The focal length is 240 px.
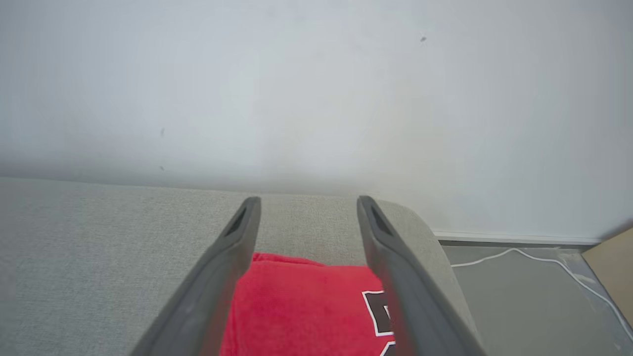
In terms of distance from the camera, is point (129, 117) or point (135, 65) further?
point (129, 117)

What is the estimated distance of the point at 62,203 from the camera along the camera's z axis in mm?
305

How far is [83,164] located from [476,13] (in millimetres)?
657

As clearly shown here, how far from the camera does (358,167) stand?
17.32 inches

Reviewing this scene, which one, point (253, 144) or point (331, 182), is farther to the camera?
point (331, 182)

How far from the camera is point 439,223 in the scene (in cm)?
56.0

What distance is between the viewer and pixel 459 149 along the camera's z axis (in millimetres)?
411

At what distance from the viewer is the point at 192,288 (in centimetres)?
6.4

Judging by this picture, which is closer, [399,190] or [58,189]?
[58,189]

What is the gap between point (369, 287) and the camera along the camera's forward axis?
25.2 cm

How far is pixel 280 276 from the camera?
0.785 ft

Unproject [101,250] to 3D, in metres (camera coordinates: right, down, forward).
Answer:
(-0.240, 0.083, 0.264)

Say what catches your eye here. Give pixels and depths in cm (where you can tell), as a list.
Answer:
- floor (519, 307)
- white cable (544, 259)
- folded red garment (306, 307): 21.9 cm

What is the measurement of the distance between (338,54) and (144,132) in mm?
325

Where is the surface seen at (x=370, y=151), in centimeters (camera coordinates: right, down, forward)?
(9.3, -4.3, 41.4)

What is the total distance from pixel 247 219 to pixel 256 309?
0.16m

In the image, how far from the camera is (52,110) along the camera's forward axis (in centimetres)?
35.3

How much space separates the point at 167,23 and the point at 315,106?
0.672ft
